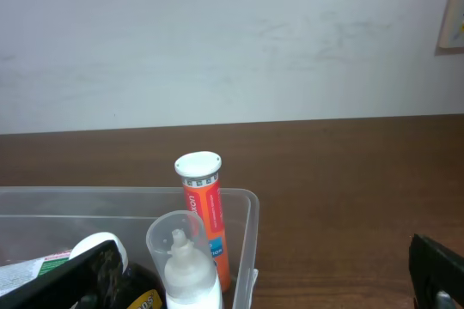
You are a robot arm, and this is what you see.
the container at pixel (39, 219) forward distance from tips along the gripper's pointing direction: 6 inches.
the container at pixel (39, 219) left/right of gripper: Left.
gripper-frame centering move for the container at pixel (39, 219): 9 inches left, 4 inches down.
